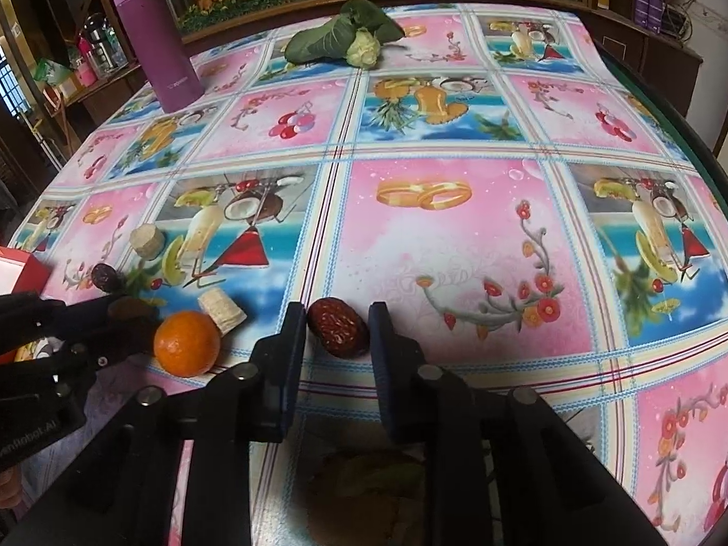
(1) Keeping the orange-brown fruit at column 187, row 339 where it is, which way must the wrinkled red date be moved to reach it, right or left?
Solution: left
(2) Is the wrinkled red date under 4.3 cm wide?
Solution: yep
